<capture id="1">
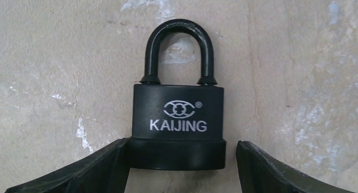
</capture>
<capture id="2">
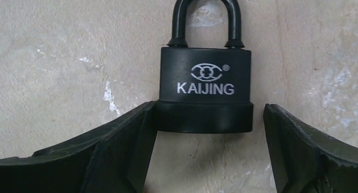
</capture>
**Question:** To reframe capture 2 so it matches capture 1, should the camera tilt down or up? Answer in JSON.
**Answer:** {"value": "up"}

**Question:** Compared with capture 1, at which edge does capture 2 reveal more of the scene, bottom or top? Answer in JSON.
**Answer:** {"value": "bottom"}

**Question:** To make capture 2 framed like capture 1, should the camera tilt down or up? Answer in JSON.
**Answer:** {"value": "up"}

